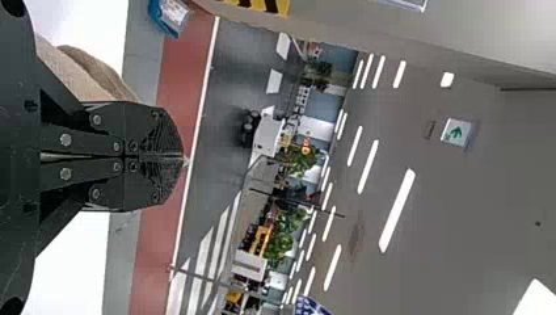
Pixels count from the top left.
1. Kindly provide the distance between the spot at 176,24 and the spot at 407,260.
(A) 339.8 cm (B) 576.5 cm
A
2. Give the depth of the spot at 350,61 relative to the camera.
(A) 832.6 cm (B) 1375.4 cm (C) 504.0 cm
B
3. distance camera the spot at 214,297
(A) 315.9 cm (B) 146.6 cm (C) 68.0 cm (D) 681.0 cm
D
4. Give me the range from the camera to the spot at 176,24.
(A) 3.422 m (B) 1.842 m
B
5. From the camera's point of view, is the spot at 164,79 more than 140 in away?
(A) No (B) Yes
A
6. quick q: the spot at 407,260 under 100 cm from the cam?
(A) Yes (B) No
B
